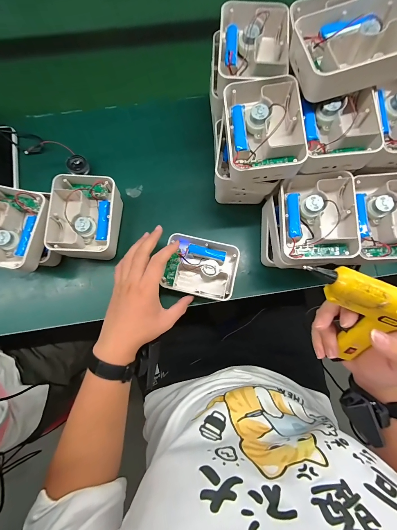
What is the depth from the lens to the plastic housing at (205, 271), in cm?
42.7
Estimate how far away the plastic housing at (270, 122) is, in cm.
32.5
